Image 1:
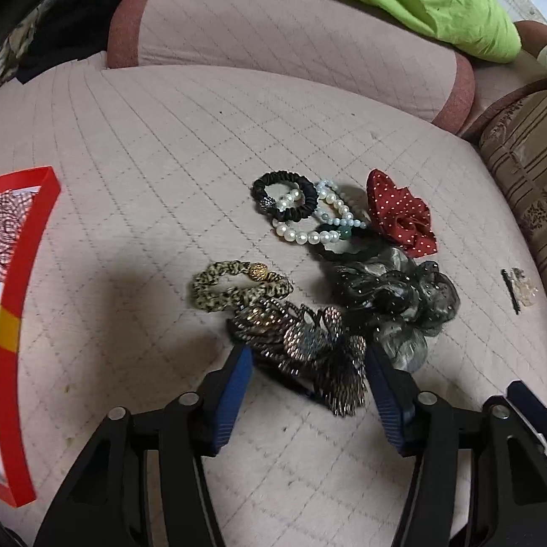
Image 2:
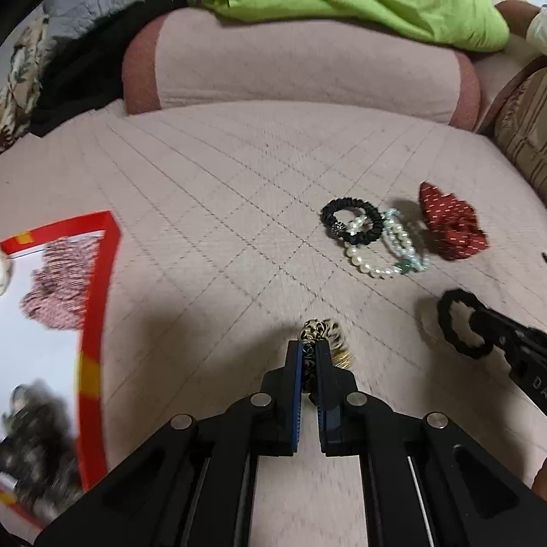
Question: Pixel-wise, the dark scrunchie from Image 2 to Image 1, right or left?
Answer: left

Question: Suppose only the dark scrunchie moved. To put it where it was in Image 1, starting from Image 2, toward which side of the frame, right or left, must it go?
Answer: left

